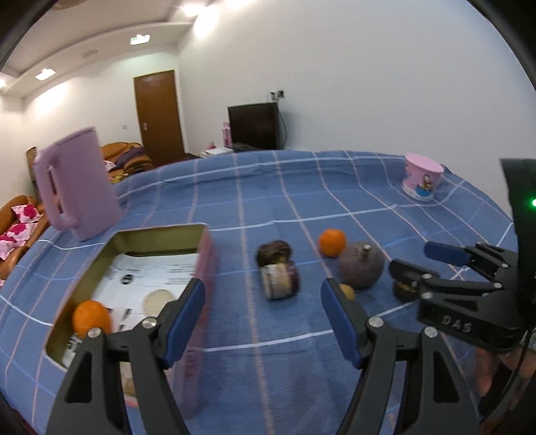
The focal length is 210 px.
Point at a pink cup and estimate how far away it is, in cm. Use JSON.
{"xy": [421, 181], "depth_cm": 33.4}
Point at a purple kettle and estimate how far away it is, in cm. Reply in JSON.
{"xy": [90, 206], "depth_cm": 29.6}
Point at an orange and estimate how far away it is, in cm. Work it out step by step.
Location: (332, 240)
Edges: (332, 228), (332, 257)
Size in pixels = 257 - 228 = 29 px
True size: about 3.4 cm
Depth = focal length * true size / size in pixels = 210 * 3.4 / 29 = 24.6 cm
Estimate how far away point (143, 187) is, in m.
0.413
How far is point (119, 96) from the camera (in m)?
2.574
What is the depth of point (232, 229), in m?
0.301
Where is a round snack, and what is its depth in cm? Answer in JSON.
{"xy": [155, 301], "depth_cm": 15.7}
